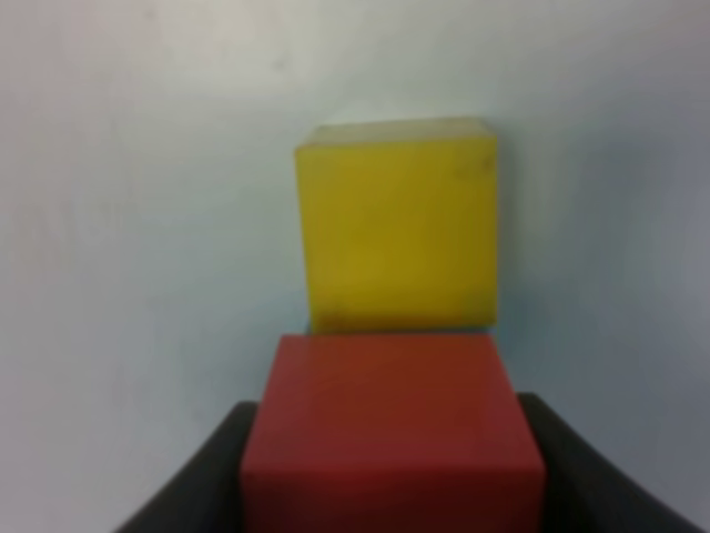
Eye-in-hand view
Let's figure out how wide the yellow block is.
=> about 4.0 cm
